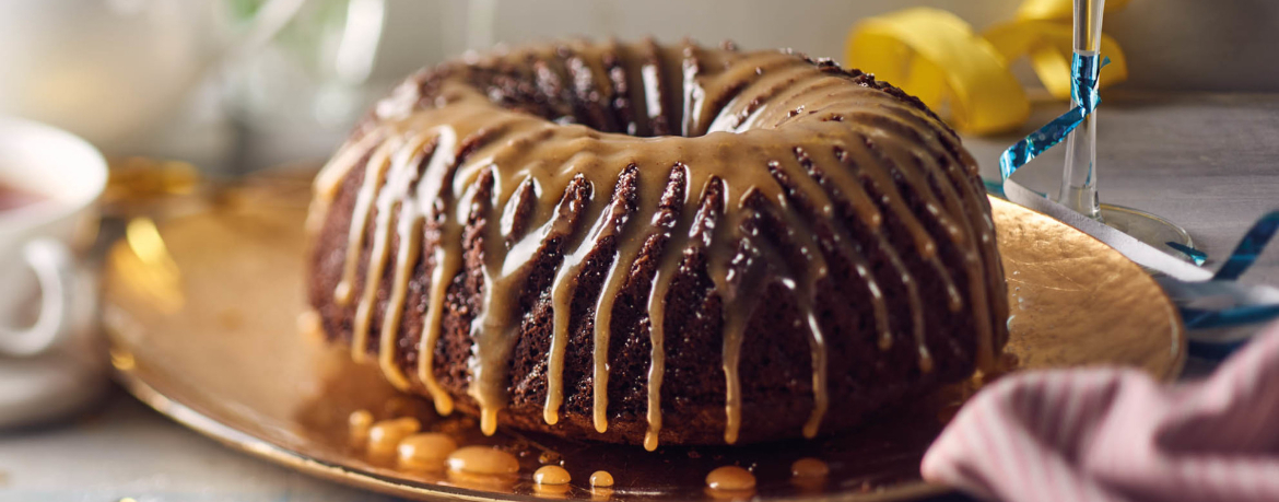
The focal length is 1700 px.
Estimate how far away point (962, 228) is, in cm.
56.8
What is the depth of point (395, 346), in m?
0.638
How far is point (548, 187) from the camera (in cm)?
58.0
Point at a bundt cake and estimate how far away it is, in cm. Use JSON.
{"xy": [656, 245], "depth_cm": 56.8}
